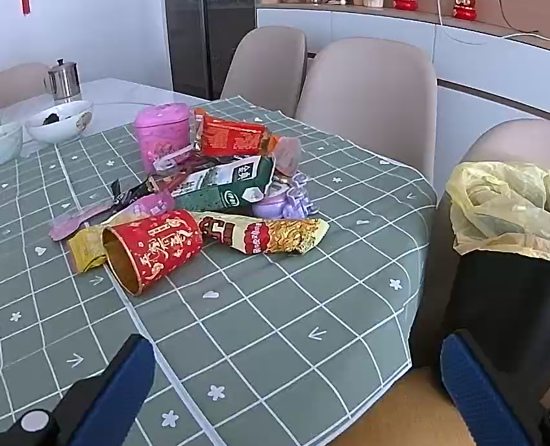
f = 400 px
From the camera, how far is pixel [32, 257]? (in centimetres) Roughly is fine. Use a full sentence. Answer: The depth of pixel [32, 257] is 43 centimetres.
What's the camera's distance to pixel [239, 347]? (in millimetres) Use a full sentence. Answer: Measured from the camera, pixel [239, 347] is 320 millimetres away.
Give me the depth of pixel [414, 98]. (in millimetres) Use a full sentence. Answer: Pixel [414, 98] is at a depth of 1037 millimetres.
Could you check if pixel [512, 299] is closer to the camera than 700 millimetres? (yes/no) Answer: Yes
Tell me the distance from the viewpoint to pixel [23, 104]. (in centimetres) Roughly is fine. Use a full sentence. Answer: Looking through the camera, pixel [23, 104] is about 119 centimetres away.
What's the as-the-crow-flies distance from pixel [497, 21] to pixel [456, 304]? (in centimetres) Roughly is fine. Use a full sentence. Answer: The distance from pixel [497, 21] to pixel [456, 304] is 118 centimetres.
